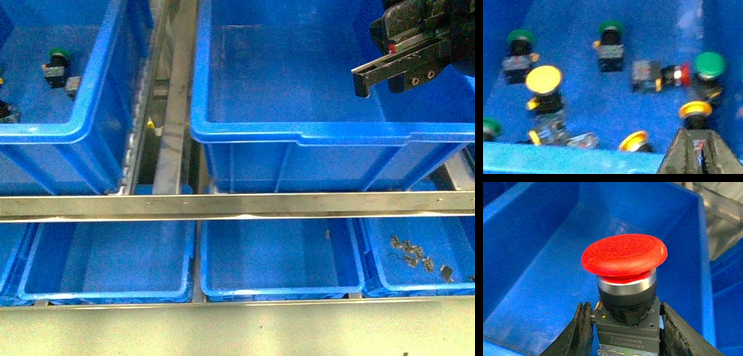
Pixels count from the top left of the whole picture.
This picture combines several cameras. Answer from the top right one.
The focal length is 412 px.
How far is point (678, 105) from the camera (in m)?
0.54
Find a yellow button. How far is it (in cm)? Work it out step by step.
Location: (542, 79)
Endpoints: (525, 80), (561, 80)
Size in the image = 561 − 525 = 36 px
True size ≈ 4.6 cm
Distance from the camera = focal length × true size ÷ size in the image = 412 × 4.6 ÷ 36 = 52.6 cm
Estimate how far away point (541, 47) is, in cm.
62.6
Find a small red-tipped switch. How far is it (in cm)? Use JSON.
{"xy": [663, 76], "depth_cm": 56.7}
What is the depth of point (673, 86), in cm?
56.9
